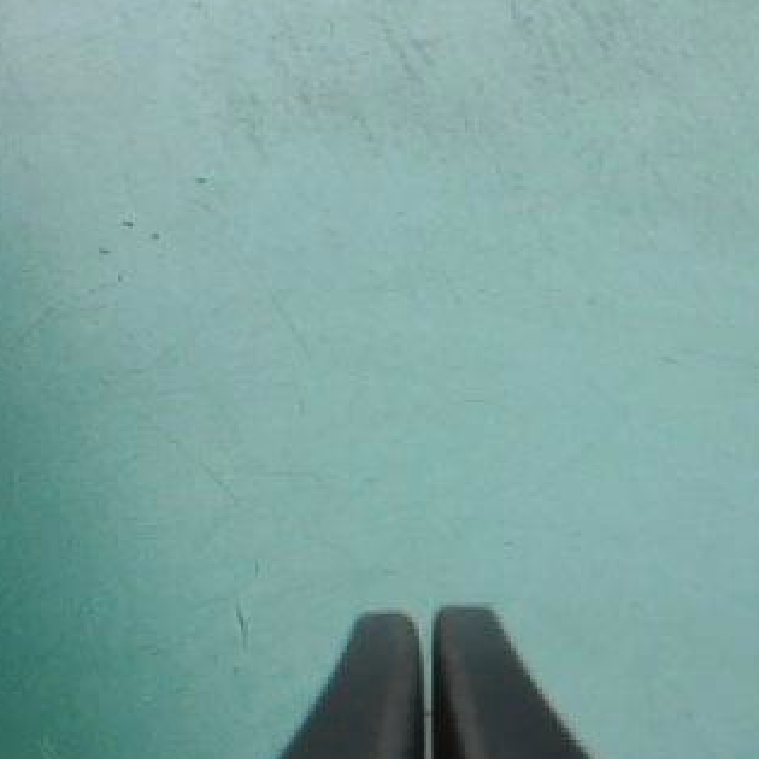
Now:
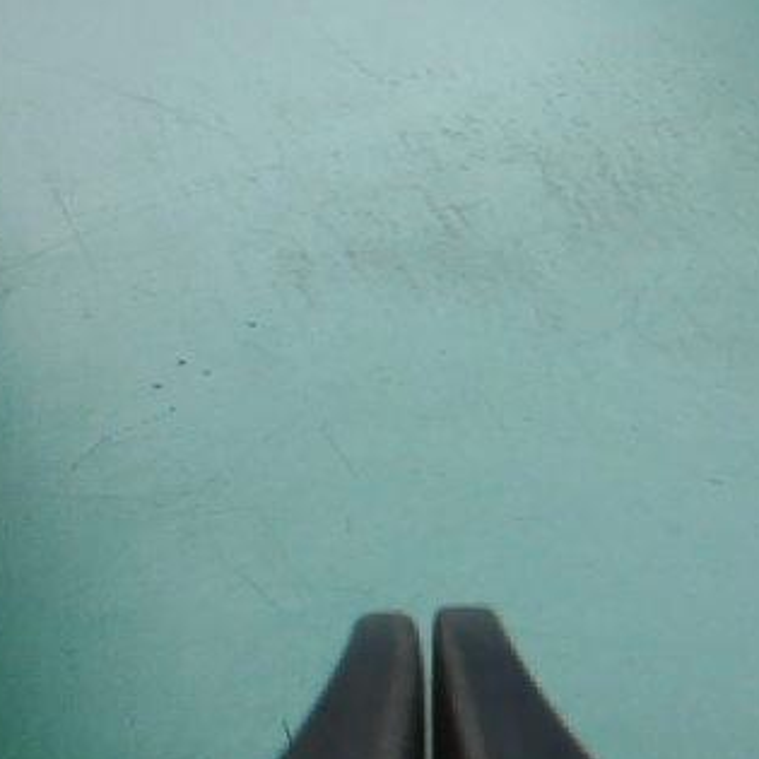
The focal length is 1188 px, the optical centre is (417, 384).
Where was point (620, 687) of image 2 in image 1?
[563, 575]
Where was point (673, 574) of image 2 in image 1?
[621, 458]
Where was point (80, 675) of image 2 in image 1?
[37, 563]
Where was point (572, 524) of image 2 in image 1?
[524, 404]
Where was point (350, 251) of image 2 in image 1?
[304, 95]
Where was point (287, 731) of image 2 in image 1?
[241, 619]
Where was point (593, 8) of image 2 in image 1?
out of view
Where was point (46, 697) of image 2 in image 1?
[4, 585]
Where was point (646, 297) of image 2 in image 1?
[611, 152]
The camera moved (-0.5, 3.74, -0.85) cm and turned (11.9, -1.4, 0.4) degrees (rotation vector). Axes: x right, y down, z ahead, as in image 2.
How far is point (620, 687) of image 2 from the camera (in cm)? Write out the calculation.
In image 1: (563, 575)
Lens distortion: small
With the camera's turn undone = (563, 575) rotated by (-11.9, 1.4, -0.4) degrees = (604, 841)
Shift in y = 841 - 687 = 154 px
Pixels from centre = 841 - 384 = 457 px
Depth = (focal length × move down - pixels from centre × move ahead) / shift = (1188 × 3.74 - 457 × (-0.85)) / 154 = (4443.12 - (-388.45)) / 154 = 4831.57 / 154 = 31.4 cm
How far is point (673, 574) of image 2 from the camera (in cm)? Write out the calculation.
In image 1: (621, 458)
Lens distortion: small
With the camera's turn undone = (621, 458) rotated by (-11.9, 1.4, -0.4) degrees = (660, 712)
Shift in y = 712 - 574 = 138 px
Pixels from centre = 712 - 384 = 328 px
Depth = (focal length × move down - pixels from centre × move ahead) / shift = (1188 × 3.74 - 328 × (-0.85)) / 138 = (4443.12 - (-278.8)) / 138 = 4721.92 / 138 = 34.2 cm
